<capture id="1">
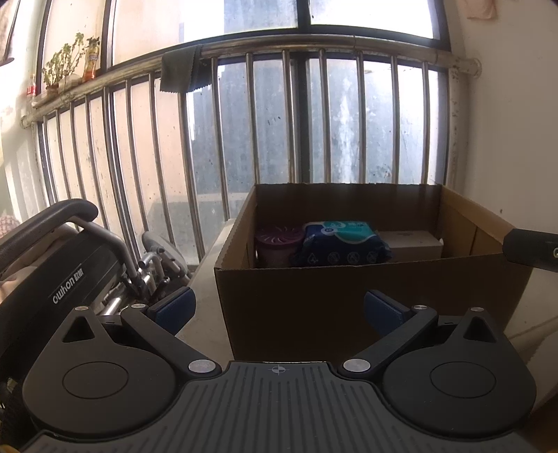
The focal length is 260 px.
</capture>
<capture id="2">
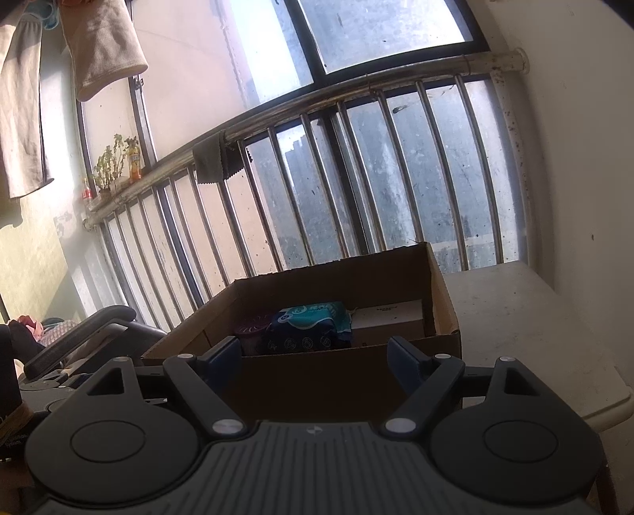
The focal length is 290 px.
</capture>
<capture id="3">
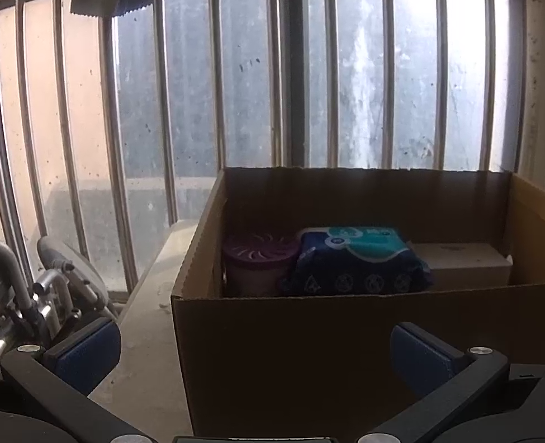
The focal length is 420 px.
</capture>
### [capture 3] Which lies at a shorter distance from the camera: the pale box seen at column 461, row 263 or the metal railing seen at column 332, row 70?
The pale box

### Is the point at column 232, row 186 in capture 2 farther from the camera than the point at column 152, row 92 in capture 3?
Yes

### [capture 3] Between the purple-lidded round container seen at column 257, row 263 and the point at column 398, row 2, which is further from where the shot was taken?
The point at column 398, row 2

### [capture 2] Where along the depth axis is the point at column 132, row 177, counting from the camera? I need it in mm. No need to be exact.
1116 millimetres

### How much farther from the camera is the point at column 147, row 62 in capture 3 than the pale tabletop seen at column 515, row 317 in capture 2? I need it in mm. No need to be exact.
521 millimetres

